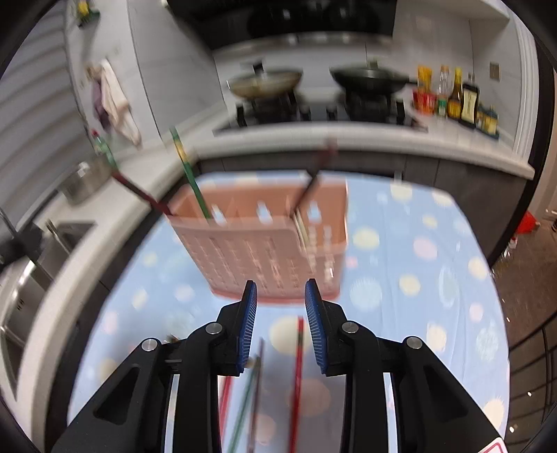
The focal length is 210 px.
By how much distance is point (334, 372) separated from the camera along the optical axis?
0.213ft

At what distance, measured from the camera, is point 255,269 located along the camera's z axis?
0.231 metres

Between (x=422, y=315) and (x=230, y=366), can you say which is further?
(x=422, y=315)

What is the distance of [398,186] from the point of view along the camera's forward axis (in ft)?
1.345

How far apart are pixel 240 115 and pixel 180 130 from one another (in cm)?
25.1

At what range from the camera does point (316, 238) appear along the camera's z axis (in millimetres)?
271

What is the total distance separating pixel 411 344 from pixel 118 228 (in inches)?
20.71

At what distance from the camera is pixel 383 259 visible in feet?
1.005

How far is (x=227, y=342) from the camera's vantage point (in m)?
0.075

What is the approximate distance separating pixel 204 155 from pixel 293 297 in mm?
588

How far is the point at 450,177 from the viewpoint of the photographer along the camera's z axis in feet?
1.750

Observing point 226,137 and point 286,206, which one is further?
point 226,137

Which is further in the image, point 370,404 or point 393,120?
point 393,120

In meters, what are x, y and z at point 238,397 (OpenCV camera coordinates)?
(-0.047, 0.189, 0.195)

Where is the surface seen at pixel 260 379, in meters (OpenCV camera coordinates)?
(-0.023, 0.169, 0.210)

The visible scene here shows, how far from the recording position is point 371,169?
1.972 ft

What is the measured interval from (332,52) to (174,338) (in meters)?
1.227

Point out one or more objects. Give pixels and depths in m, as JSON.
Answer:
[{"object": "pink holder", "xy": [265, 251], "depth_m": 0.206}, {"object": "table", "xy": [435, 279], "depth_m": 0.262}]
